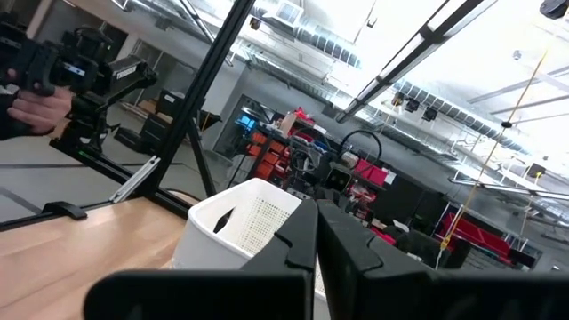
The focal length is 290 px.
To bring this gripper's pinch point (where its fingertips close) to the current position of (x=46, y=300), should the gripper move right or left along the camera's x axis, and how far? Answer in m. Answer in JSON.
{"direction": "left", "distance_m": 0.273}

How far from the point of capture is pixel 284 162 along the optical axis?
2439 millimetres

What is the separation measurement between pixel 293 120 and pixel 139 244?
2.316 meters

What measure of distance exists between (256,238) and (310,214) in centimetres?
33.3

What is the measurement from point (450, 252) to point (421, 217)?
5.178 ft

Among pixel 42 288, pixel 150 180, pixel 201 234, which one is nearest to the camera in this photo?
pixel 201 234

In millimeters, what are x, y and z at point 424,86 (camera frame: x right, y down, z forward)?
(1667, -911, 3440)

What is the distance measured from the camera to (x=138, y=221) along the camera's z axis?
0.575m

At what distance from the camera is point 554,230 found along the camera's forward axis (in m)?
3.760

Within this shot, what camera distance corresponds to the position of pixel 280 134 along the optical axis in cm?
239.7

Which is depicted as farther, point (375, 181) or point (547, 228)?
point (547, 228)

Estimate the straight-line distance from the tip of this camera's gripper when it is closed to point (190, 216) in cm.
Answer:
8.0

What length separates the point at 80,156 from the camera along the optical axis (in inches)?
28.14

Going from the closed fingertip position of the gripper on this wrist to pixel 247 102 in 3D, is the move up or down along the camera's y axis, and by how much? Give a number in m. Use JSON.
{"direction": "up", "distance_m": 0.943}

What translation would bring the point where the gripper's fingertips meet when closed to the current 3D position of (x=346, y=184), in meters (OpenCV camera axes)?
(0.109, 0.025, 0.459)

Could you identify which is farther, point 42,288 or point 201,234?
point 42,288

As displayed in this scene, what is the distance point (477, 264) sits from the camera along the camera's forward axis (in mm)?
2012

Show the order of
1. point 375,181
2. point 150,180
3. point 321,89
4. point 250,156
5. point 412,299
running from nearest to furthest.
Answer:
point 412,299 → point 150,180 → point 375,181 → point 250,156 → point 321,89

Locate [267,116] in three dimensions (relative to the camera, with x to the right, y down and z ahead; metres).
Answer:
(-0.289, -0.698, 4.426)

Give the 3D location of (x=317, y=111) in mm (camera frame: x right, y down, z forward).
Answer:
(483, -769, 4362)

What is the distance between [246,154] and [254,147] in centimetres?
10.2

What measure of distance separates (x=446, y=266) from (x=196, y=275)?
253.1cm

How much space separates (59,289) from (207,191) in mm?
393

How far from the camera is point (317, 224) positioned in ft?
0.280

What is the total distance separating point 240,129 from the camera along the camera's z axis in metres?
4.435

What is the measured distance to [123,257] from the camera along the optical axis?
44.6 centimetres

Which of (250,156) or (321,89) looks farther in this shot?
(321,89)
